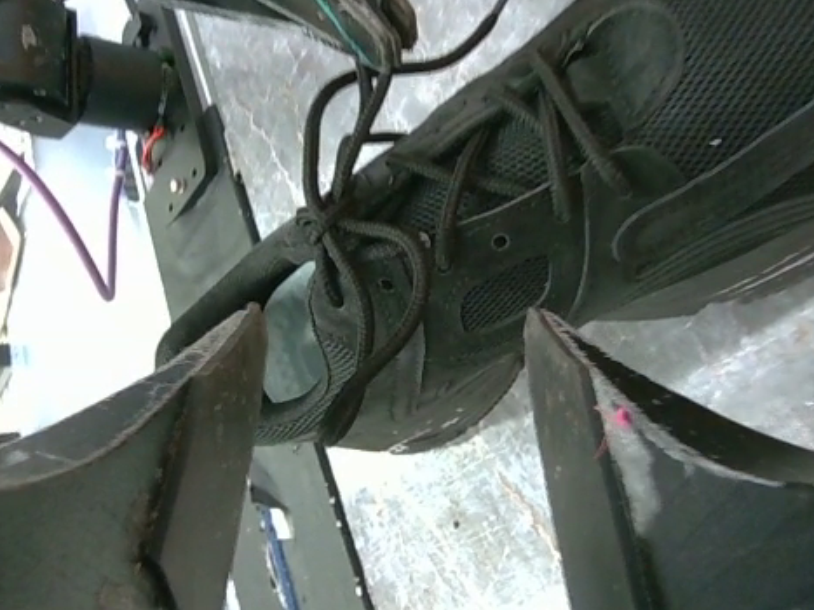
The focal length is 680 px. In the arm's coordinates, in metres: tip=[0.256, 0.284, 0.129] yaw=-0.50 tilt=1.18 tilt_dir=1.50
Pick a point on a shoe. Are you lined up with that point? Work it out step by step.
Shoe: at (734, 108)
Going straight down, the gripper lands at: (504, 325)
Gap right in the image ≈ 0.058 m
Gap up in the image ≈ 0.046 m
Image right, in the arm's axes = (cos(yaw), sin(yaw)) = (cos(-0.50), sin(-0.50)) = (0.878, -0.479)
Image up, in the arm's axes = (-sin(yaw), cos(yaw)) = (0.479, 0.878)
Move = gap right × image right + gap up × image up = 0.058 × (0.878, -0.479) + 0.046 × (0.479, 0.878) = (0.073, 0.013) m
Target = tip + move = (0.256, 0.284) + (0.073, 0.013) = (0.329, 0.297) m
Length of the move = √(0.073² + 0.013²) = 0.074 m
Lined up (within 0.02 m)? 0.074 ≥ 0.02, so no
